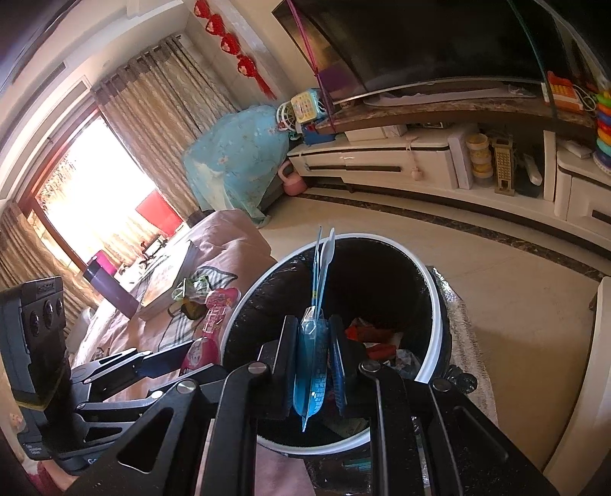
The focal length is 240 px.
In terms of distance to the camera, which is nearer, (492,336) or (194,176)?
(492,336)

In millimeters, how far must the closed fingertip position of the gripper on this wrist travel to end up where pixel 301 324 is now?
24

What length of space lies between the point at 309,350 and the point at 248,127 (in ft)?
5.905

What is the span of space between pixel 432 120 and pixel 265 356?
879mm

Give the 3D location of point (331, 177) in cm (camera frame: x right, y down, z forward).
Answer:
(13.1, -52.6, 141.1)

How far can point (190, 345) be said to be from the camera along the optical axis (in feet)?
0.518

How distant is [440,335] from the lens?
119 mm

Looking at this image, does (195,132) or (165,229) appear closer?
(195,132)

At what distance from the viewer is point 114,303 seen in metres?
0.474

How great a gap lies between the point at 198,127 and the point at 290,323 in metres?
2.606

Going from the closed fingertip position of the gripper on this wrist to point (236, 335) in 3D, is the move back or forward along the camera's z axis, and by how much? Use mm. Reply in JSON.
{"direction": "forward", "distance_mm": 98}

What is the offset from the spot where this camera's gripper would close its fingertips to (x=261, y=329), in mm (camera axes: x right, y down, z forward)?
(-55, 39, 121)

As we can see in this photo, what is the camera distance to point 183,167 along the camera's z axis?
2.029 meters

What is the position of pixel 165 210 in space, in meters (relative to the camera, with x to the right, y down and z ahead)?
(-2.270, -0.803, 3.117)

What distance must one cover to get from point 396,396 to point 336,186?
149.3 cm

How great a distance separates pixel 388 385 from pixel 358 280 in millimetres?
188

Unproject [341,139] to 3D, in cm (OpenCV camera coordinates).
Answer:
(17.1, -67.1, 115.7)

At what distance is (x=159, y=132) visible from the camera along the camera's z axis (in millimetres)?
1737

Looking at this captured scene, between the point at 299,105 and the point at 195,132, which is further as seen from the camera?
the point at 195,132

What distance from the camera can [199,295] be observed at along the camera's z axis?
0.327 m

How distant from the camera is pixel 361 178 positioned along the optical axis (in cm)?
114.6

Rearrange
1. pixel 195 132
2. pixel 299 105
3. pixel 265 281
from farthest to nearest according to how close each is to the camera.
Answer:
pixel 195 132
pixel 299 105
pixel 265 281

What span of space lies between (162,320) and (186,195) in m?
2.174

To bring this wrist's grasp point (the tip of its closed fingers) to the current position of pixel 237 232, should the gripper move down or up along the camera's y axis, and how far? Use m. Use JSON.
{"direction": "up", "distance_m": 0.111}

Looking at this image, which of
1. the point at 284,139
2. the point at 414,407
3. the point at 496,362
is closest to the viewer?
the point at 414,407

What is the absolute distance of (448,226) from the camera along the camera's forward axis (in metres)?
0.803

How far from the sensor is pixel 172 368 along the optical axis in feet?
0.487
